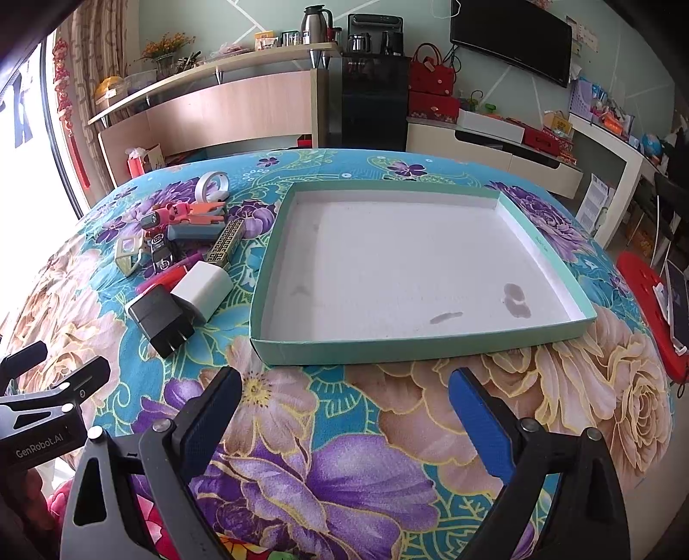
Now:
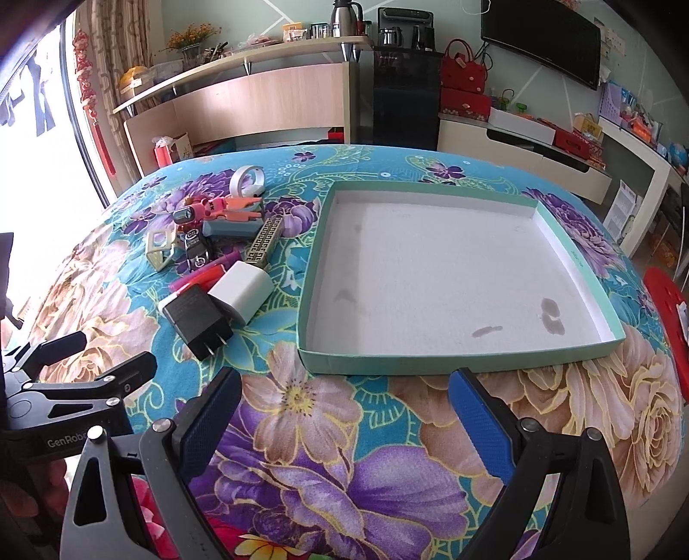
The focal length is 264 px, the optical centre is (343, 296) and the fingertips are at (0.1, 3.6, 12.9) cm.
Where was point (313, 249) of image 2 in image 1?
[269, 247]
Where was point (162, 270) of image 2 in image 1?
[130, 275]
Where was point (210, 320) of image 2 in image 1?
[170, 317]
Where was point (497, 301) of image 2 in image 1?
[457, 288]
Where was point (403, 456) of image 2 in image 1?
[362, 444]
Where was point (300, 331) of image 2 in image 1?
[254, 323]
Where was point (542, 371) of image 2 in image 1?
[508, 354]
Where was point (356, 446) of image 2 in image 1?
[313, 436]
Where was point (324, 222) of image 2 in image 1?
[282, 221]
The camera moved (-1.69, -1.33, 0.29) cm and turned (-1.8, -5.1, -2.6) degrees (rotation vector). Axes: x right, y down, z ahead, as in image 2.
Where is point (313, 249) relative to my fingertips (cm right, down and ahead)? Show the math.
Match in image 1: (269, 247)
Lens distortion: too large to triangulate
Depth by eye ≈ 22.7 cm
Right of the camera = (x − centre x) × depth / focal length = (313 − 343) × 22.7 / 264 = -2.6 cm
Down from the camera = (y − centre y) × depth / focal length = (249 − 296) × 22.7 / 264 = -4.0 cm
From the fingertips = (right, down, depth) − fingertips = (-2.6, -4.0, 22.7) − (0.1, 3.6, 12.9) = (-2.7, -7.6, 9.8) cm
If I closed now, would that point be between the fingertips? no
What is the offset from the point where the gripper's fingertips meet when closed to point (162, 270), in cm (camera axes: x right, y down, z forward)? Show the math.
Match in image 1: (130, 275)
Lens distortion: too large to triangulate
Depth by eye ≈ 25.9 cm
Right of the camera ≈ -21.4 cm
Down from the camera ≈ -3.1 cm
From the fingertips = (right, down, depth) − fingertips = (-21.4, -3.1, 25.9) − (0.1, 3.6, 12.9) = (-21.5, -6.7, 13.0) cm
If I closed now, would that point be between the fingertips? no
